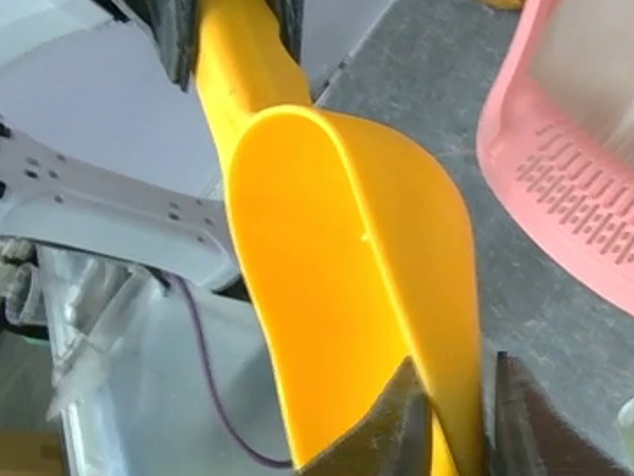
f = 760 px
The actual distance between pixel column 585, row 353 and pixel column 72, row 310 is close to 35in.
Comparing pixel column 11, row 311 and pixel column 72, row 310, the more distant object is pixel column 11, row 311.
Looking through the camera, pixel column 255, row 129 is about 7in away.
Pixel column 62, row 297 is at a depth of 50in.
